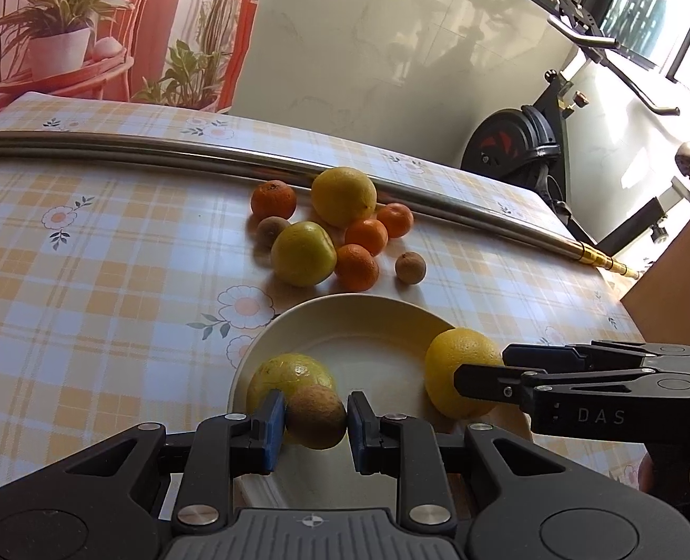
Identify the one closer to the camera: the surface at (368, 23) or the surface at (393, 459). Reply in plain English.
The closer one is the surface at (393, 459).

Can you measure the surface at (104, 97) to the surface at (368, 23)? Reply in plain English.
About 0.97 m apart.

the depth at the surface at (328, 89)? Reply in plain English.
Estimated at 1.36 m.

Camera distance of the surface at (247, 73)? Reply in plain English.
I'd estimate 1.24 m.

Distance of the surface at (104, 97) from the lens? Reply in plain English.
Maybe 0.65 m.

